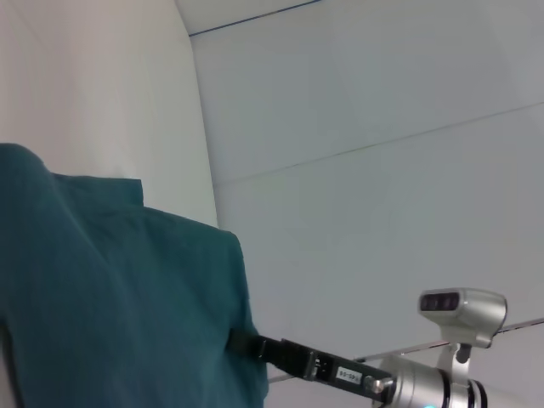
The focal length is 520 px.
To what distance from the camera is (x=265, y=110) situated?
104.3 centimetres

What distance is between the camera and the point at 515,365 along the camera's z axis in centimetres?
75.6

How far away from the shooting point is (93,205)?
39.9cm

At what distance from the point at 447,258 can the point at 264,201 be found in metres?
0.333

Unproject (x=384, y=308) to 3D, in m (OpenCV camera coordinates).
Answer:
(0.190, 0.162, 0.836)

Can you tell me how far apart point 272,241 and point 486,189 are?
0.372 metres

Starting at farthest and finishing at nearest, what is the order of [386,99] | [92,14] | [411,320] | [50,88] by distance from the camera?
1. [386,99]
2. [411,320]
3. [92,14]
4. [50,88]

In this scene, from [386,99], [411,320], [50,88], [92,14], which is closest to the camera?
[50,88]

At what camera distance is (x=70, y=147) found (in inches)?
15.67

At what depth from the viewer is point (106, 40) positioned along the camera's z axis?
0.553 meters

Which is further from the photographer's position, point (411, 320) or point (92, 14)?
point (411, 320)

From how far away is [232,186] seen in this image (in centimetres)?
99.2

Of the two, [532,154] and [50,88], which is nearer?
[50,88]

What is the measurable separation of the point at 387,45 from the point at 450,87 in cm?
15.8

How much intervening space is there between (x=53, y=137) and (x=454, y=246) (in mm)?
669

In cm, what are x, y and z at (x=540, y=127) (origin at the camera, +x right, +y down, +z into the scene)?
(46.8, -13.6, 89.4)

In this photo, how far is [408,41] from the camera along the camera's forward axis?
1.024m

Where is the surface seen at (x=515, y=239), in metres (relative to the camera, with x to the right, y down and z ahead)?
(0.395, 0.050, 0.829)

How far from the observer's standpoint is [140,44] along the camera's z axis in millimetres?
696

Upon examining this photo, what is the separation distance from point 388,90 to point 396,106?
0.131ft

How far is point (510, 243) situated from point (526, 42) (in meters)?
0.397

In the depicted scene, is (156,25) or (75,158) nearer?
(75,158)

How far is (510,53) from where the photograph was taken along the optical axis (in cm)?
96.2
